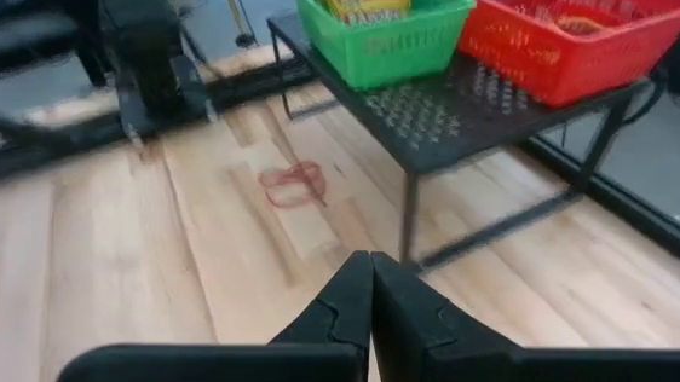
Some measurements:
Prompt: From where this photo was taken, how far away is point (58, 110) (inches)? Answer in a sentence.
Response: Point (58, 110) appears at a camera distance of 24.2 inches.

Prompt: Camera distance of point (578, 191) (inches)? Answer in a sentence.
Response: In this image, the depth of point (578, 191) is roughly 15.9 inches.

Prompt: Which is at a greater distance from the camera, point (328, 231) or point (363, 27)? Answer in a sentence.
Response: Comparing point (328, 231) with point (363, 27), the object at greater depth is point (328, 231).

